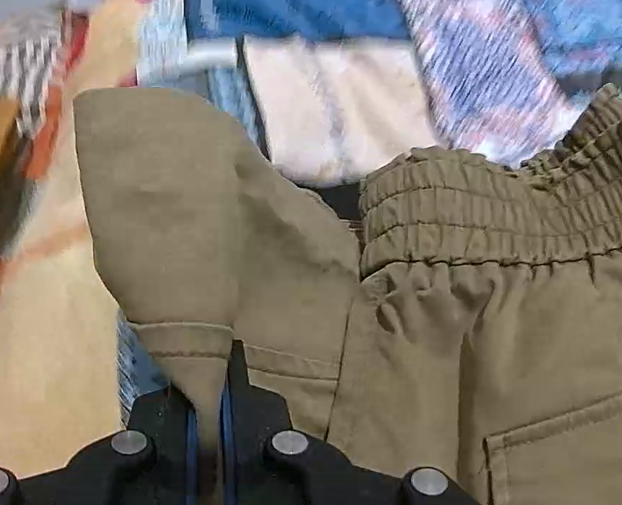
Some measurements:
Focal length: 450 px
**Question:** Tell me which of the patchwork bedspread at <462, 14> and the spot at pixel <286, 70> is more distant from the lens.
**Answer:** the patchwork bedspread at <462, 14>

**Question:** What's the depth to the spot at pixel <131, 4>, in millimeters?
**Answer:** 426 mm

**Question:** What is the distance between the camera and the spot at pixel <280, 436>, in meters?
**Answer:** 0.079 m

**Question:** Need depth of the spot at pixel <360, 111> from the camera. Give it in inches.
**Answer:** 13.2 in

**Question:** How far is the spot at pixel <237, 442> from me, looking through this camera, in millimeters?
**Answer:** 79 mm

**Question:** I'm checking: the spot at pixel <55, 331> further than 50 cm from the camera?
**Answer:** no

